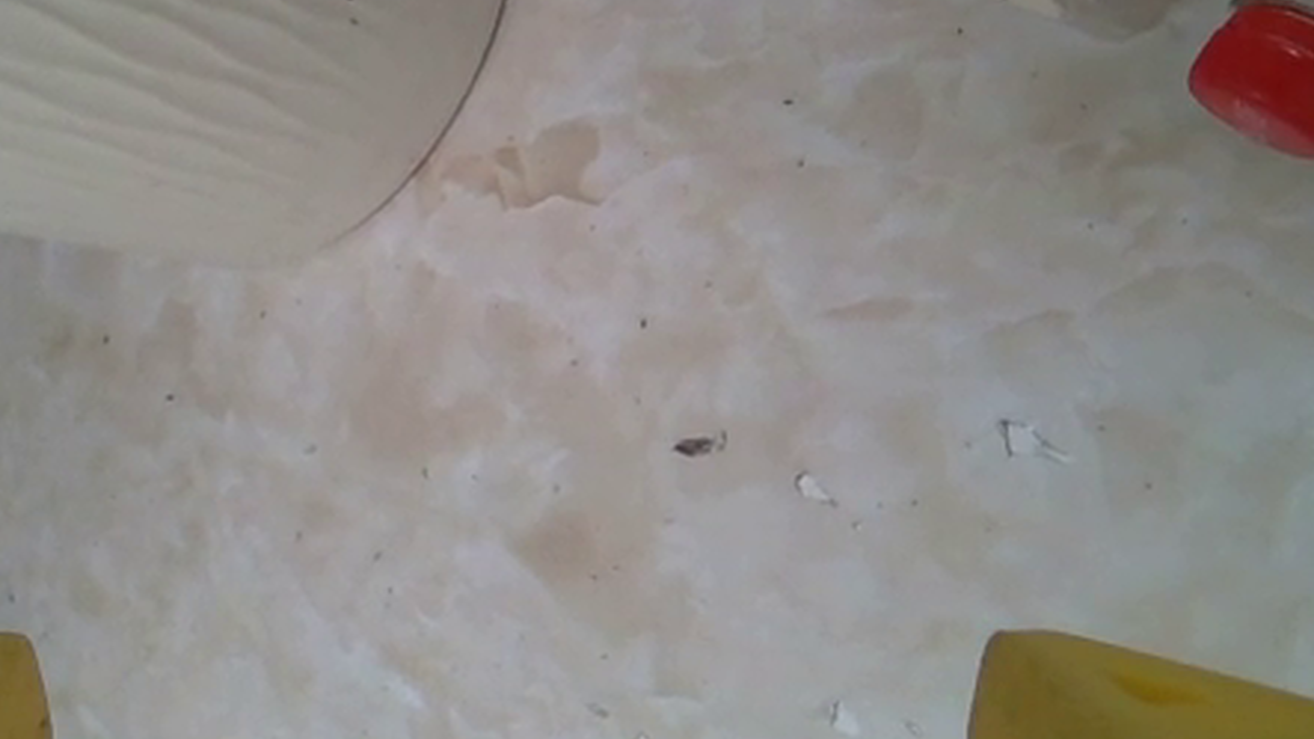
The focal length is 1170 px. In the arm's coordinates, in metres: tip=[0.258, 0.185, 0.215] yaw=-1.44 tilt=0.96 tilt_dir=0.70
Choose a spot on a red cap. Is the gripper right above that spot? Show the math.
Red cap: pixel (1288, 75)
Going straight down, the gripper lands at: (1085, 643)
Error right in the picture ≈ 0.058 m
Error up in the picture ≈ 0.098 m
Picture right, in the arm's axes = (cos(yaw), sin(yaw)) = (cos(-1.44), sin(-1.44)) = (0.130, -0.991)
Picture up, in the arm's axes = (-sin(yaw), cos(yaw)) = (0.991, 0.130)
Move = error right * picture right + error up * picture up = 0.058 * (0.130, -0.991) + 0.098 * (0.991, 0.130) = (0.105, -0.045) m
Goal = tip + move = (0.258, 0.185) + (0.105, -0.045) = (0.363, 0.140) m
Length of the move = sqrt(0.105^2 + (-0.045)^2) = 0.114 m
Lined up (within 0.02 m)? 0.114 >= 0.02, so no
